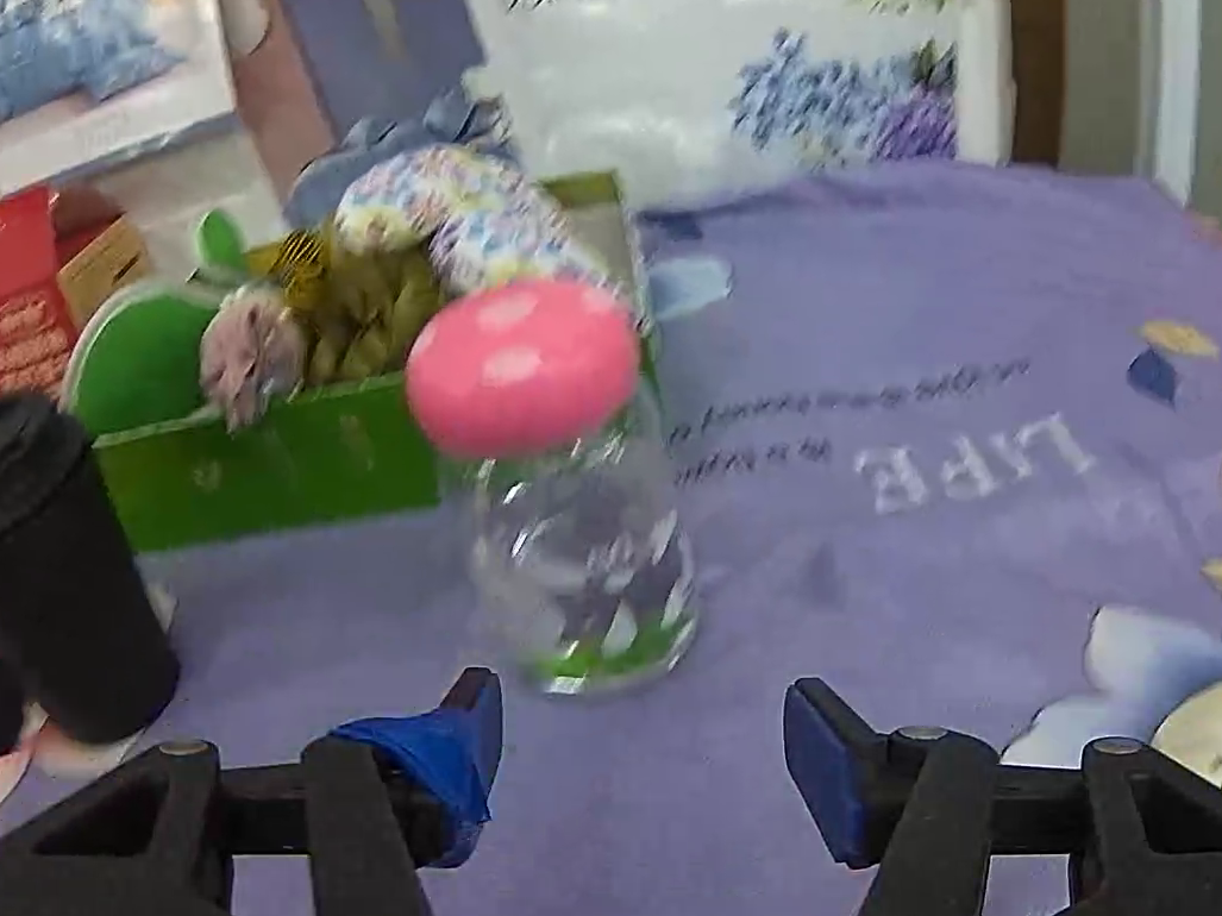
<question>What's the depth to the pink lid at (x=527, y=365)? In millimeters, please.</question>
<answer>Roughly 220 mm.</answer>
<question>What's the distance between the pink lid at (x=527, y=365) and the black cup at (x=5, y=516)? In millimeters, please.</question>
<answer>176 mm</answer>
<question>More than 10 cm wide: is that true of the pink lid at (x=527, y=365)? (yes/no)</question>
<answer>No.</answer>
